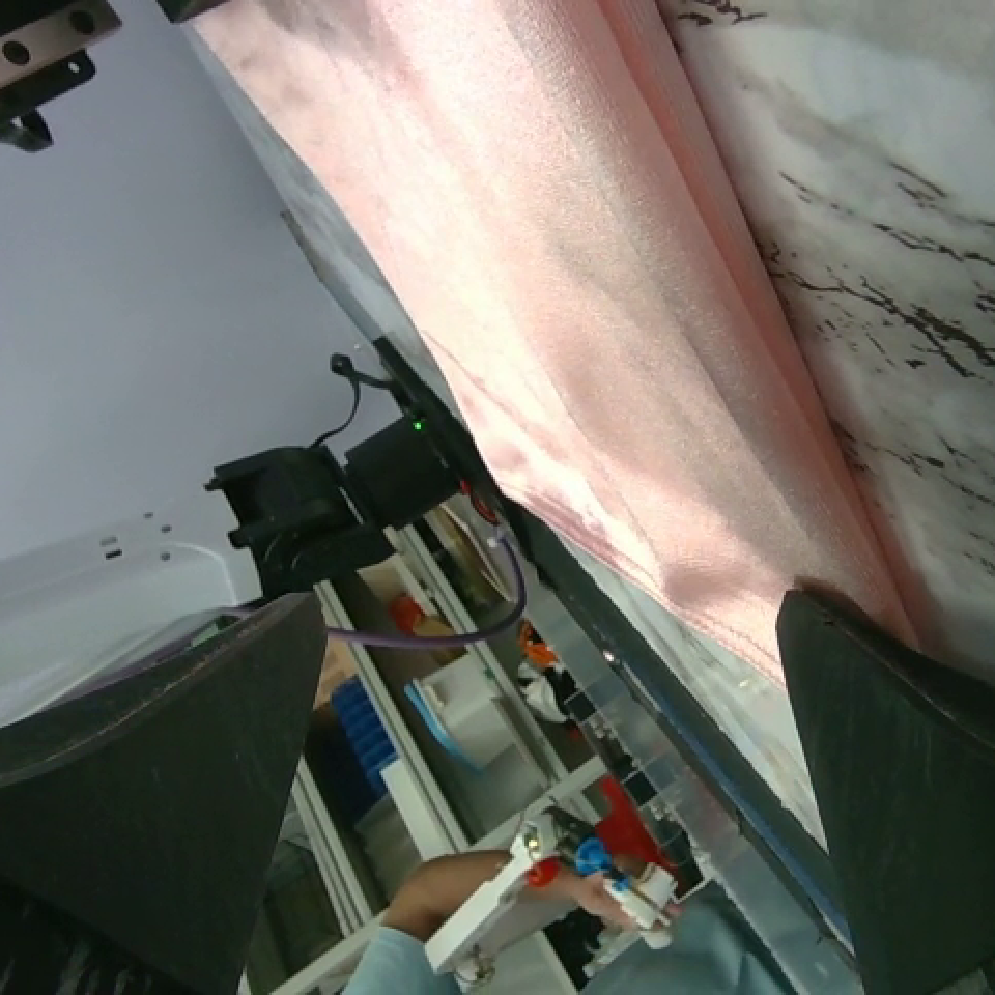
Input: What distance separates the shiny salmon-pink satin napkin near column 517, row 154 from the camera?
[a] 77 mm
[b] 132 mm
Output: b
Input: If I wanted my jaws lined up with the shiny salmon-pink satin napkin near column 517, row 154, how far would I slide sideways?
Output: 4 mm left.
